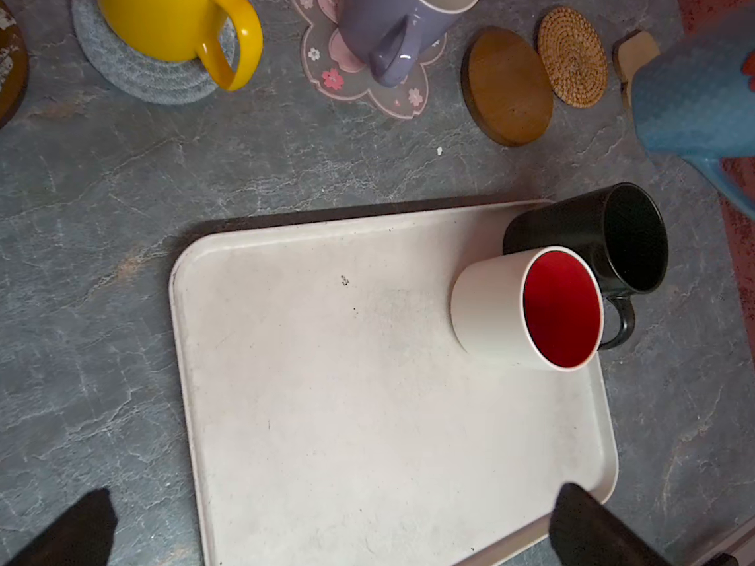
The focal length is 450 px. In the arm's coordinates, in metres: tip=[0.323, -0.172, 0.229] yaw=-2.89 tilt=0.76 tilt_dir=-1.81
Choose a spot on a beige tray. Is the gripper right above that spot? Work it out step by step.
Beige tray: at (322, 413)
Spot straight below the gripper: (194, 401)
Error right in the picture ~ 0.090 m
Error up in the picture ~ -0.013 m
Picture right, in the arm's axes = (cos(yaw), sin(yaw)) = (cos(-2.89), sin(-2.89)) = (-0.969, -0.249)
Picture up, in the arm's axes = (-sin(yaw), cos(yaw)) = (0.249, -0.969)
Move = error right * picture right + error up * picture up = 0.090 * (-0.969, -0.249) + (-0.013) * (0.249, -0.969) = (-0.090, -0.010) m
Target = tip + move = (0.323, -0.172) + (-0.090, -0.010) = (0.233, -0.182) m
Length of the move = sqrt((-0.090)**2 + (-0.010)**2) = 0.091 m
Lined up (within 0.02 m)? 0.091 >= 0.02, so no
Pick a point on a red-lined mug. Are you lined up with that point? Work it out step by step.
Red-lined mug: at (493, 308)
Spot straight below the gripper: (194, 401)
Error right in the picture ~ 0.204 m
Error up in the picture ~ 0.058 m
Picture right, in the arm's axes = (cos(yaw), sin(yaw)) = (cos(-2.89), sin(-2.89)) = (-0.969, -0.249)
Picture up, in the arm's axes = (-sin(yaw), cos(yaw)) = (0.249, -0.969)
Move = error right * picture right + error up * picture up = 0.204 * (-0.969, -0.249) + 0.058 * (0.249, -0.969) = (-0.183, -0.107) m
Target = tip + move = (0.323, -0.172) + (-0.183, -0.107) = (0.140, -0.279) m
Length of the move = sqrt((-0.183)**2 + (-0.107)**2) = 0.212 m
Lined up (within 0.02 m)? 0.212 >= 0.02, so no
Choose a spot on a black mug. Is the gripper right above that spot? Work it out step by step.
Black mug: at (602, 238)
Spot straight below the gripper: (194, 401)
Error right in the picture ~ 0.271 m
Error up in the picture ~ 0.105 m
Picture right, in the arm's axes = (cos(yaw), sin(yaw)) = (cos(-2.89), sin(-2.89)) = (-0.969, -0.249)
Picture up, in the arm's axes = (-sin(yaw), cos(yaw)) = (0.249, -0.969)
Move = error right * picture right + error up * picture up = 0.271 * (-0.969, -0.249) + 0.105 * (0.249, -0.969) = (-0.236, -0.169) m
Target = tip + move = (0.323, -0.172) + (-0.236, -0.169) = (0.087, -0.341) m
Length of the move = sqrt((-0.236)**2 + (-0.169)**2) = 0.290 m
Lined up (within 0.02 m)? 0.290 >= 0.02, so no
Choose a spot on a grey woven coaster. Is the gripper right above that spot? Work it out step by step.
Grey woven coaster: at (115, 63)
Spot straight below the gripper: (194, 401)
Error right in the picture ~ -0.062 m
Error up in the picture ~ 0.202 m
Picture right, in the arm's axes = (cos(yaw), sin(yaw)) = (cos(-2.89), sin(-2.89)) = (-0.969, -0.249)
Picture up, in the arm's axes = (-sin(yaw), cos(yaw)) = (0.249, -0.969)
Move = error right * picture right + error up * picture up = -0.062 * (-0.969, -0.249) + 0.202 * (0.249, -0.969) = (0.110, -0.180) m
Target = tip + move = (0.323, -0.172) + (0.110, -0.180) = (0.433, -0.352) m
Length of the move = sqrt(0.110**2 + (-0.180)**2) = 0.211 m
Lined up (within 0.02 m)? 0.211 >= 0.02, so no
